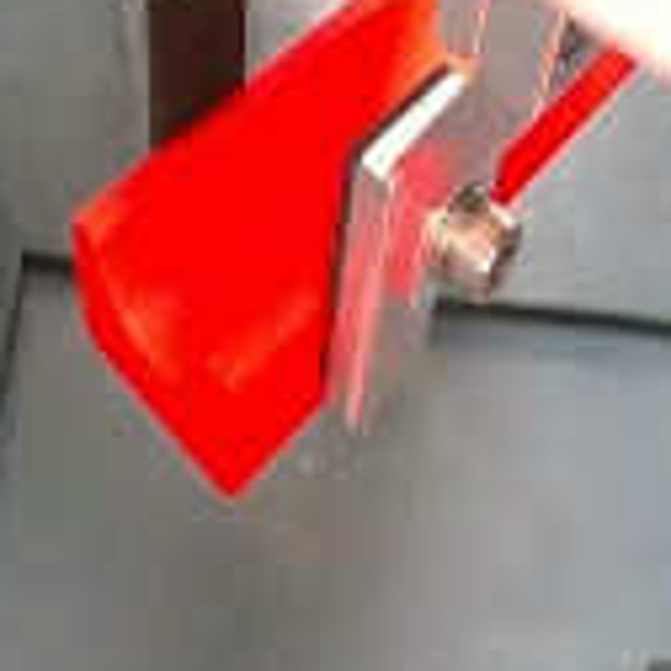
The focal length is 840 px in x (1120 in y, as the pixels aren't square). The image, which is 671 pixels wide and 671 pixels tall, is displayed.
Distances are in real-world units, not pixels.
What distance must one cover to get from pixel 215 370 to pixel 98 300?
0.027m

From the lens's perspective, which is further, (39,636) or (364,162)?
(39,636)

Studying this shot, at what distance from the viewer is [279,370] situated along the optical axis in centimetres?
13.8

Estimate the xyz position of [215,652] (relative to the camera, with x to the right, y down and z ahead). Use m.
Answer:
(-0.037, 0.074, 0.253)

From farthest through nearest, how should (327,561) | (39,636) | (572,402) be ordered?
(572,402) → (327,561) → (39,636)

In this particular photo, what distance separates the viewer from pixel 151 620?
0.254 metres

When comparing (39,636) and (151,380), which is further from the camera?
(39,636)

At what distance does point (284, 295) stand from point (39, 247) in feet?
0.642

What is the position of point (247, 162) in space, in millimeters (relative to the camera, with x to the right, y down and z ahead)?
(-17, -24, 158)

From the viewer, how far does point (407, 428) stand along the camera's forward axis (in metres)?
0.307

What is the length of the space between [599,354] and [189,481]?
164 millimetres

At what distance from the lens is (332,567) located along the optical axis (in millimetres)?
275

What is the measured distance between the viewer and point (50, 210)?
307 mm

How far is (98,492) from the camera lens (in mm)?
274

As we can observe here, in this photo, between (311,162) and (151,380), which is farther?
(311,162)

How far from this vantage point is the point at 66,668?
24.2cm

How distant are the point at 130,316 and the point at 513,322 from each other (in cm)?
22.3

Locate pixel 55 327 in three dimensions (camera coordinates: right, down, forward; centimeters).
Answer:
(-10.5, -0.3, 30.4)

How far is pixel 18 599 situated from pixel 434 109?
0.193 meters

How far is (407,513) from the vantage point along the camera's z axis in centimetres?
28.9

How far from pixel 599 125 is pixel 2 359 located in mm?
229

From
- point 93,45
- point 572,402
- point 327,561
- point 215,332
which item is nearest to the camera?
point 215,332

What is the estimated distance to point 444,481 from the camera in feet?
0.980
